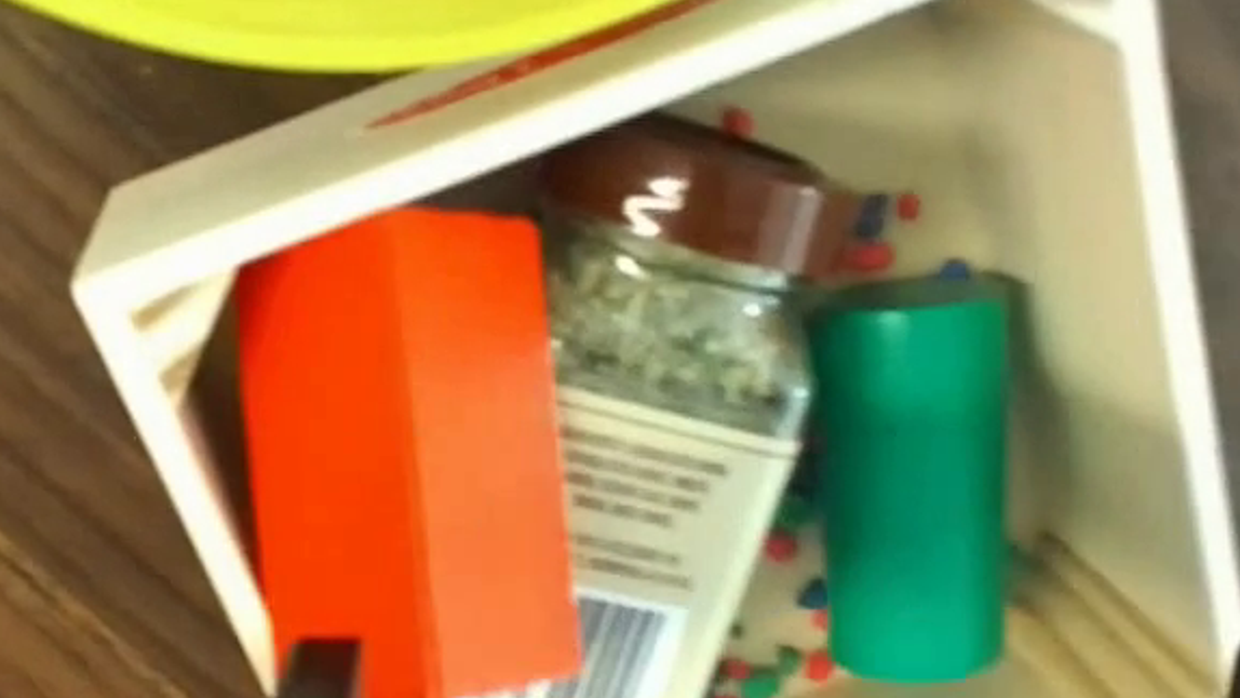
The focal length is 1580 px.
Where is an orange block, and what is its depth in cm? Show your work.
Location: (400, 385)
Edge pixels: (252, 474), (557, 445)
Apparent size = √((557 - 252)² + (474 - 445)²) = 306 px
Actual size ≈ 3.9 cm
Depth = focal length · actual size / apparent size = 1580 · 3.9 / 306 = 20.1 cm
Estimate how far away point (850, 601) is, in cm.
25.7
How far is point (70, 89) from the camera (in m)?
0.24
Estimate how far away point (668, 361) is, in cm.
21.9
